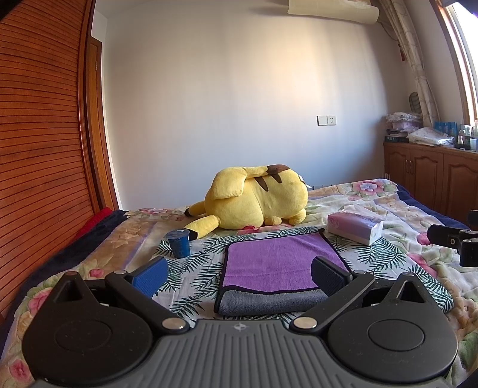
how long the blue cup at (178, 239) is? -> 79 mm
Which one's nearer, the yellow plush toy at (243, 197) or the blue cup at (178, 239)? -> the blue cup
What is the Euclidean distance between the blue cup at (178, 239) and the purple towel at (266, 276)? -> 255 mm
